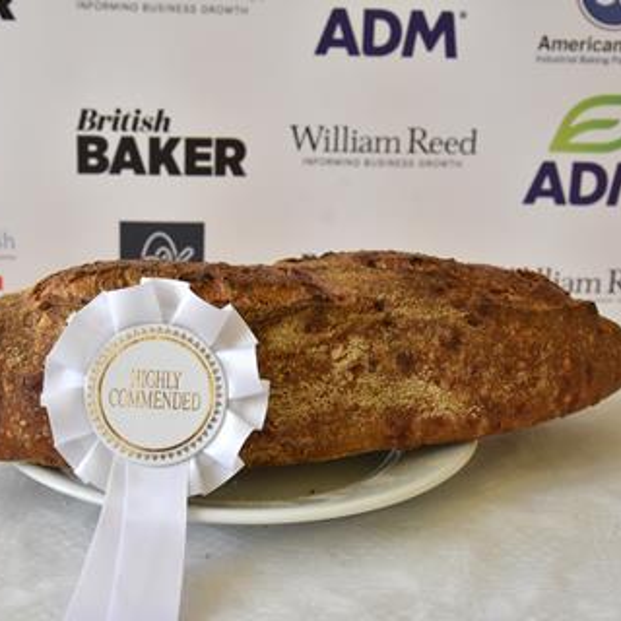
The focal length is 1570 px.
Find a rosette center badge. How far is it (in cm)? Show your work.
Position in the image: (156, 394)
Endpoints: (101, 354), (214, 435)
Apparent span = √((214 - 101)² + (435 - 354)²) = 139 px
Real span ≈ 6.3 cm
Distance = focal length × real span / apparent span = 1570 × 6.3 / 139 = 71.2 cm
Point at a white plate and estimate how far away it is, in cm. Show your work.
Position in the image: (303, 486)
Endpoints: (20, 470), (474, 451)
Apparent span = √((474 - 20)² + (470 - 451)²) = 454 px
Real span ≈ 21.6 cm
Distance = focal length × real span / apparent span = 1570 × 21.6 / 454 = 74.7 cm
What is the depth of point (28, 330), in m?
0.743
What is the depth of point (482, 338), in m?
0.764
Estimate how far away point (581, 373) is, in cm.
78.6
